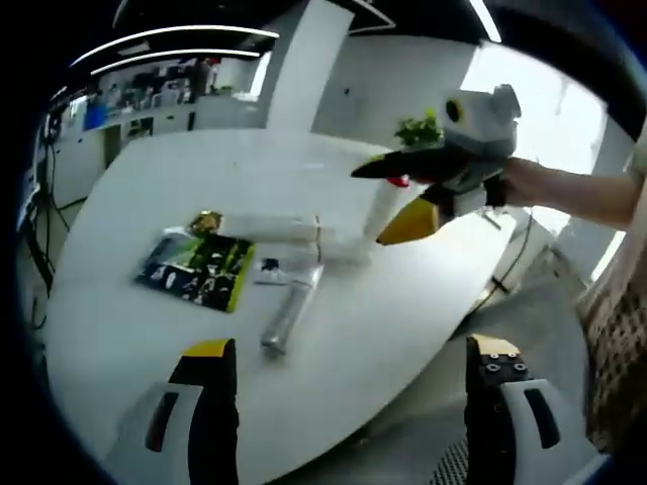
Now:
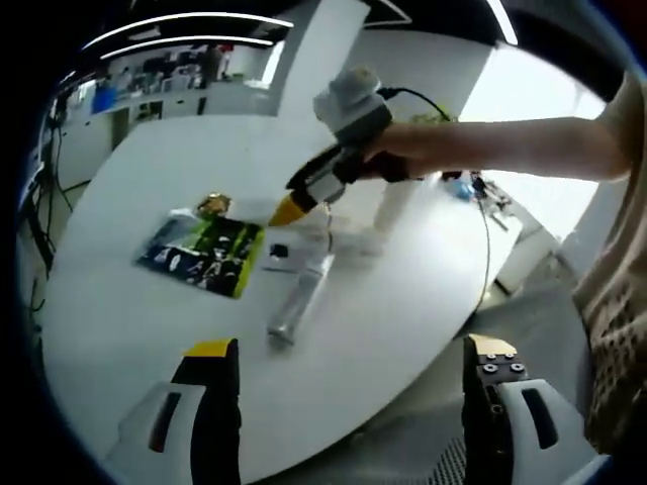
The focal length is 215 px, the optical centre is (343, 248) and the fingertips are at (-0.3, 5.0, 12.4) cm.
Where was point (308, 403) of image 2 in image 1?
[304, 410]
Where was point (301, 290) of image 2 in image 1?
[292, 302]
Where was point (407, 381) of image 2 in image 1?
[405, 382]
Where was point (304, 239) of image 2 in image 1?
[294, 252]
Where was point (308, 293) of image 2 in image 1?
[299, 305]
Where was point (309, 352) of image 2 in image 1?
[303, 361]
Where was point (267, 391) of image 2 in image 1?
[263, 401]
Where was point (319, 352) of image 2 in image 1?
[313, 361]
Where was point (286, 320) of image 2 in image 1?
[278, 332]
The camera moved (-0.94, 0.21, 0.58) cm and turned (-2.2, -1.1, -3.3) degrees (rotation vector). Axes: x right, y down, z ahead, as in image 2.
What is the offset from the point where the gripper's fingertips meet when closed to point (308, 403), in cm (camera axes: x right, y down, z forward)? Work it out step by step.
In image 1: (304, 410)
Lens distortion: too large to triangulate
Estimated depth ≈ 14.4 cm
Right of the camera ≈ -2.9 cm
Down from the camera ≈ 13.0 cm
From the fingertips = (right, down, depth) - fingertips = (-2.9, 13.0, 14.4) - (-0.3, 5.0, 12.4) = (-2.6, 8.0, 2.0) cm
Would the fingertips close on that exact spot? no
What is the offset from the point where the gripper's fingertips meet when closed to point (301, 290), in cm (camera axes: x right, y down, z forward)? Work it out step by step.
In image 1: (292, 302)
Lens distortion: small
Without the rotation = (292, 302) rotated by (2.2, 1.1, 3.3) degrees = (294, 290)
Shift in x = 294 - 301 = -7 px, too small to triangulate
Estimated depth ≈ 20.0 cm
Right of the camera = (x - centre x) * depth / focal length = (301 - 343) * 20.0 / 215 = -3.9 cm
Down from the camera = (y - centre y) * depth / focal length = (290 - 248) * 20.0 / 215 = 3.9 cm
From the fingertips = (right, down, depth) - fingertips = (-3.9, 3.9, 20.0) - (-0.3, 5.0, 12.4) = (-3.6, -1.1, 7.6) cm
Would the fingertips close on that exact spot? no
